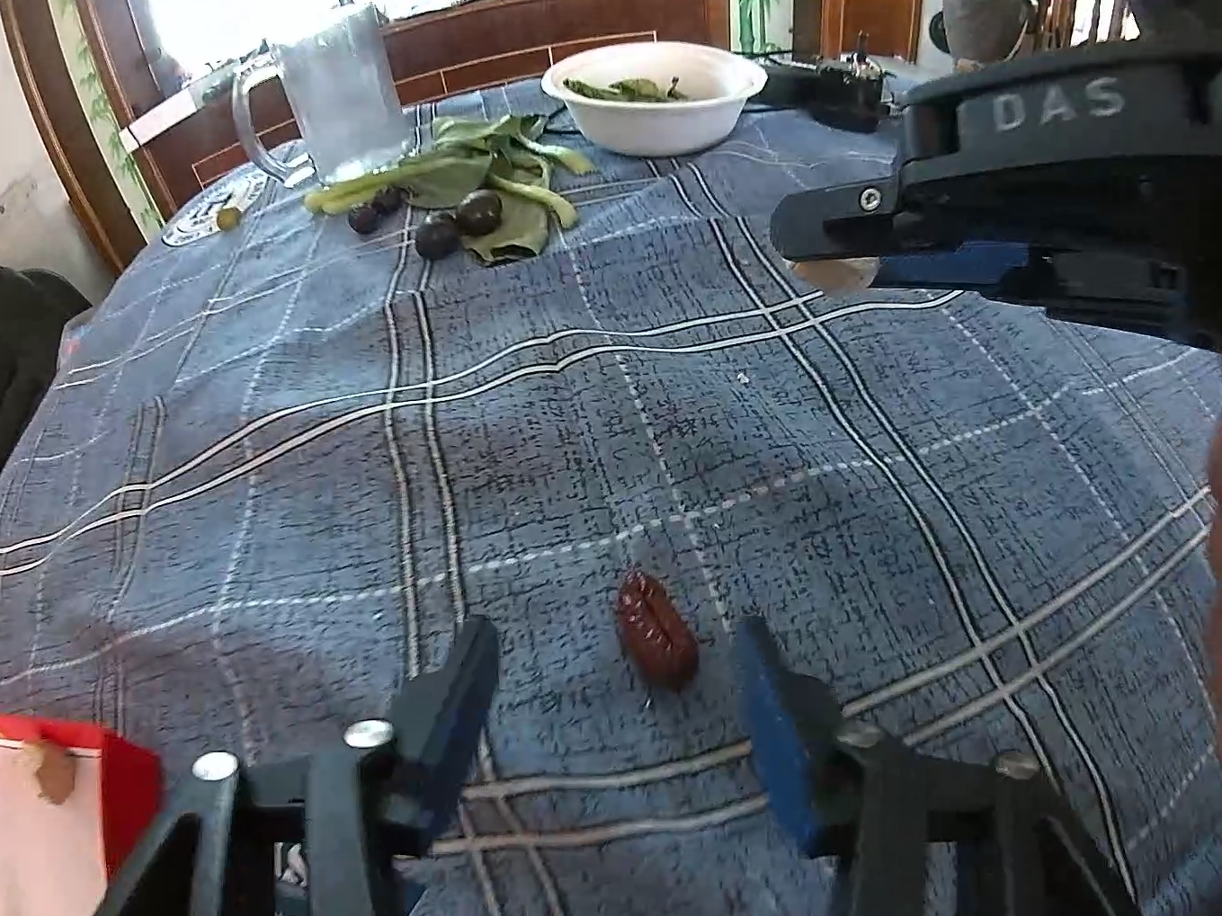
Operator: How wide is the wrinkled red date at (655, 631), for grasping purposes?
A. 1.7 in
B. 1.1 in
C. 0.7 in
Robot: C. 0.7 in
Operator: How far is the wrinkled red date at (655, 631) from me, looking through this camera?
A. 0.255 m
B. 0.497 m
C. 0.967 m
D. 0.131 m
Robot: D. 0.131 m
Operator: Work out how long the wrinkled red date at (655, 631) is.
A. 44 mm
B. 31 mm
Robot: B. 31 mm
